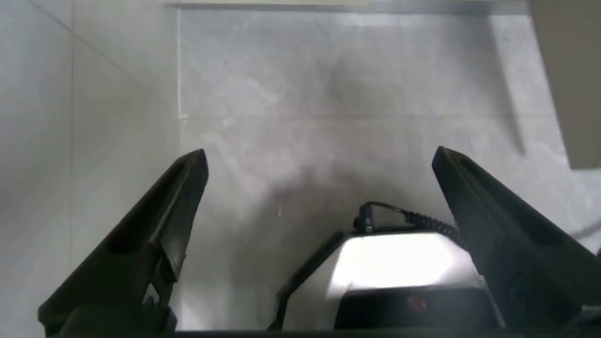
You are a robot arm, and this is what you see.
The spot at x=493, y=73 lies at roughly 81.2 centimetres from the camera.
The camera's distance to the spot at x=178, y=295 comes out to 70.6 centimetres.
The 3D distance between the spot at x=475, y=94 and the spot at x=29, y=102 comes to 90.4 centimetres.
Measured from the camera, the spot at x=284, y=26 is 76.8 centimetres away.
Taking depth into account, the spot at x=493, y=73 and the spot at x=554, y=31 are 17.1 centimetres apart.
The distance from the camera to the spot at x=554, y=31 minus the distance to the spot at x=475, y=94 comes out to -15.8 centimetres.
